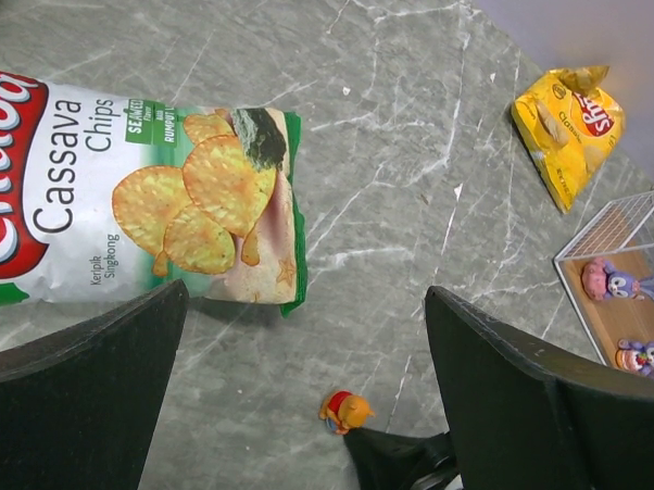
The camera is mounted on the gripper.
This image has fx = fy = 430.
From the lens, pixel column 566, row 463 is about 6.6 centimetres away.
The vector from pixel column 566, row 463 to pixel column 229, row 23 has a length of 43.2 centimetres.
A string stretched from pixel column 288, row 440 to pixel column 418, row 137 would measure 34.7 centimetres.
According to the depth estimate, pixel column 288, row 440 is 35.4 centimetres from the camera.
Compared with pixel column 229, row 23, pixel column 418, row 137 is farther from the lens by 9.3 centimetres.
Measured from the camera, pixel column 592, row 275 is 55.2 centimetres away.
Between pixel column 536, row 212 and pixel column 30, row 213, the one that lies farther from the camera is pixel column 536, row 212.
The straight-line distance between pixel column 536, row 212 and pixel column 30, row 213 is 56.1 centimetres.
